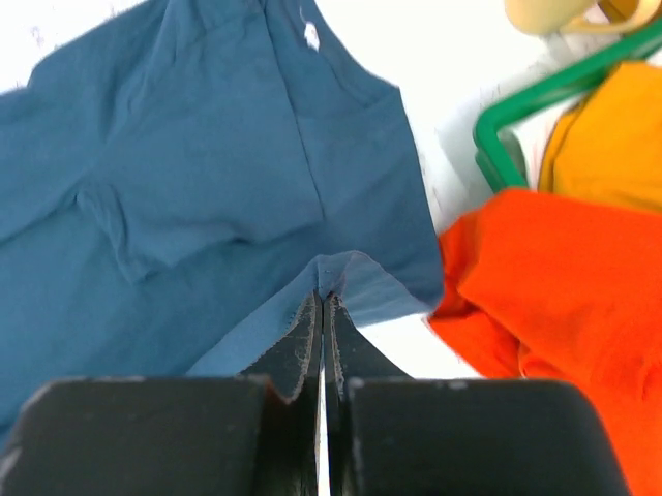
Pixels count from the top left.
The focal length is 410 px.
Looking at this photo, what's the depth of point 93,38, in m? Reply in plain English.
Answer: Point 93,38 sits 0.343 m from the camera.
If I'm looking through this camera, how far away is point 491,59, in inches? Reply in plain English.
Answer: Measured from the camera, point 491,59 is 13.4 in away.
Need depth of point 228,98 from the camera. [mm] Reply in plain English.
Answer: The distance between the lens and point 228,98 is 349 mm.
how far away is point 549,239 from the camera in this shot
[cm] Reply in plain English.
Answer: Measured from the camera, point 549,239 is 24.3 cm away.
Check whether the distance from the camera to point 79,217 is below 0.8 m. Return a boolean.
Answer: True
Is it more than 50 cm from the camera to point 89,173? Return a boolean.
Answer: False
